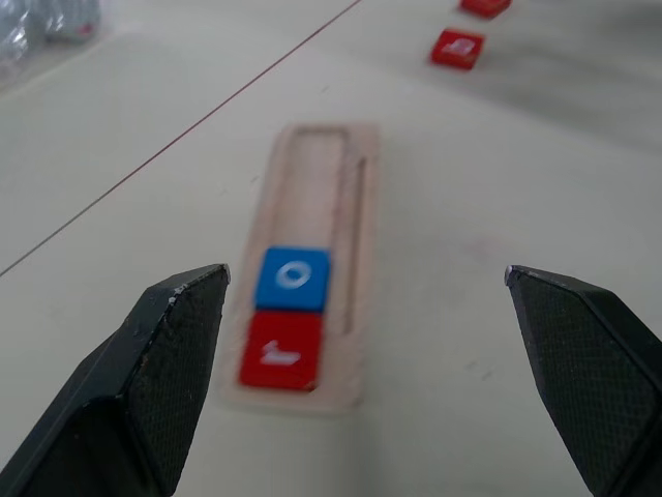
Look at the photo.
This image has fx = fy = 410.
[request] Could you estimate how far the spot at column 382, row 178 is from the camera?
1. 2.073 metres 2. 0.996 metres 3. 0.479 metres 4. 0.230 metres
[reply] 4. 0.230 metres
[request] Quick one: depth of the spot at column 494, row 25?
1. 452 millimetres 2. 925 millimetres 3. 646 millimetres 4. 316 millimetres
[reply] 4. 316 millimetres
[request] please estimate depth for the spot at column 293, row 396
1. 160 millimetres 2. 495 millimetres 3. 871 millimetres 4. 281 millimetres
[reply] 1. 160 millimetres
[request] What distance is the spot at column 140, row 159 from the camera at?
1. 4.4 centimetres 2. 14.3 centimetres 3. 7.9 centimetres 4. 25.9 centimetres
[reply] 4. 25.9 centimetres
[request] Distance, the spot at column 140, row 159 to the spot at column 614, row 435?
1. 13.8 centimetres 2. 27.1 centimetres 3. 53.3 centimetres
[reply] 2. 27.1 centimetres
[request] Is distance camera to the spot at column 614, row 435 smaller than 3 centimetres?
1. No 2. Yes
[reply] 1. No
